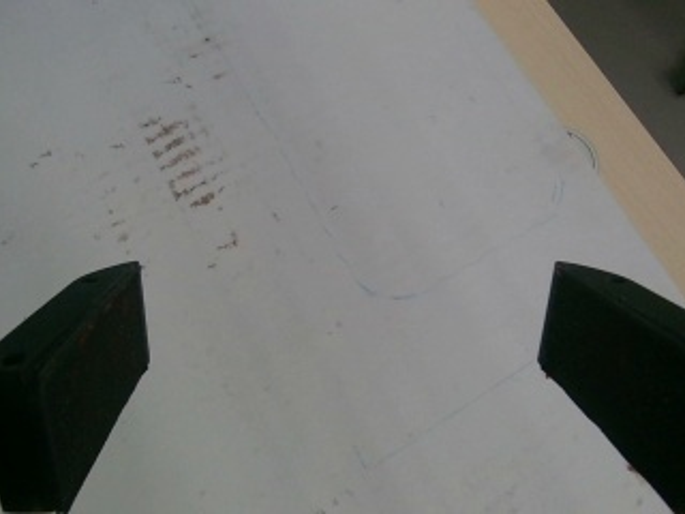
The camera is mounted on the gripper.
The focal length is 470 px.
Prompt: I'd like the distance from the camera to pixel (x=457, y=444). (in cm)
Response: 28.5 centimeters.

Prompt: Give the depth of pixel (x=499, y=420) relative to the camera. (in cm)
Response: 29.5 centimeters.

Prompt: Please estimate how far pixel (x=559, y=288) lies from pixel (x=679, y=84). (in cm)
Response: 155.6 centimeters.

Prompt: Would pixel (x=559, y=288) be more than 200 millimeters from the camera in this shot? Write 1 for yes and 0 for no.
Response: 0

